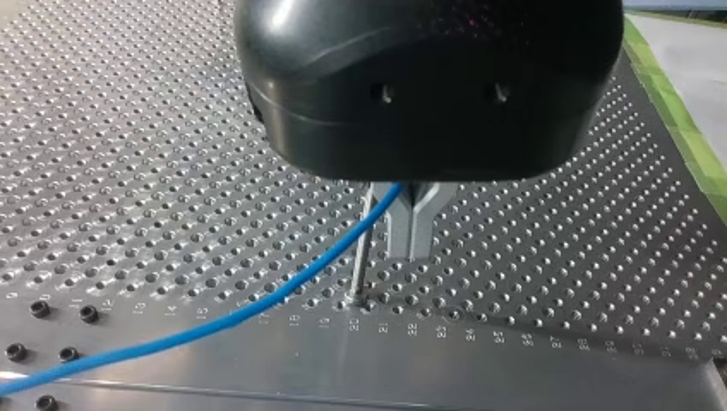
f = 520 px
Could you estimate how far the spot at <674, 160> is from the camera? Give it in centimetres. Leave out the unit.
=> 54.2
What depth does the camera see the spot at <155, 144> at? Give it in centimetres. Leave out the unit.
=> 45.8
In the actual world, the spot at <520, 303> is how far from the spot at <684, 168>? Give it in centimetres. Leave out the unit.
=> 28.5
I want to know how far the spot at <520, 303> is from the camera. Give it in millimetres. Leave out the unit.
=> 381
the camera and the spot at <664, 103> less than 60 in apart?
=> yes
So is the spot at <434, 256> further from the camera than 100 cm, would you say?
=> no
